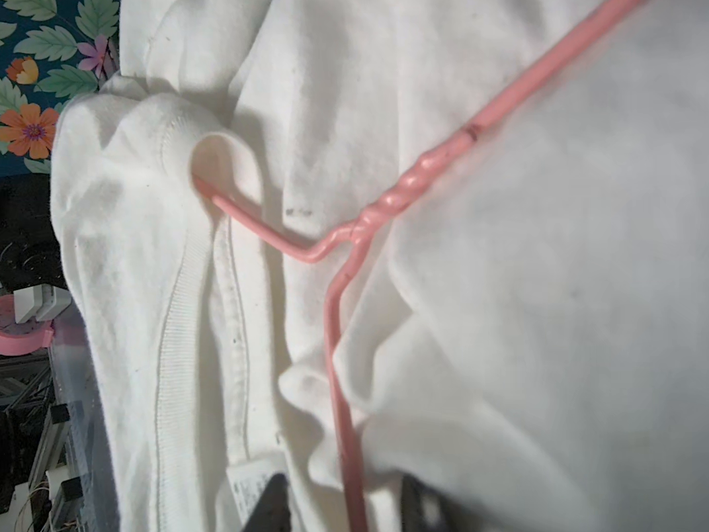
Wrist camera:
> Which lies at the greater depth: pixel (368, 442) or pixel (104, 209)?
Pixel (104, 209)
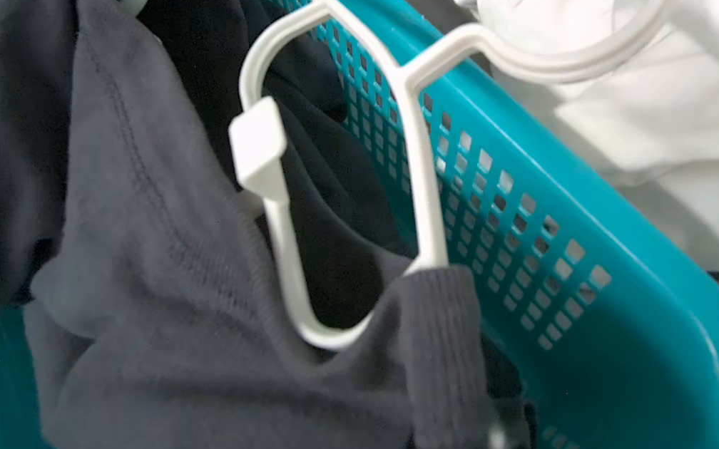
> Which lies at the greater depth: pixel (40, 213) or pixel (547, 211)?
Pixel (40, 213)
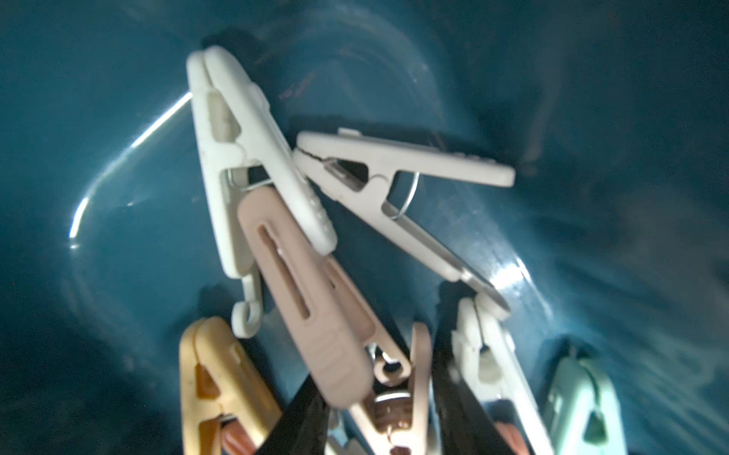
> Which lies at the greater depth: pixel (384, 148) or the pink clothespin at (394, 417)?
The pink clothespin at (394, 417)
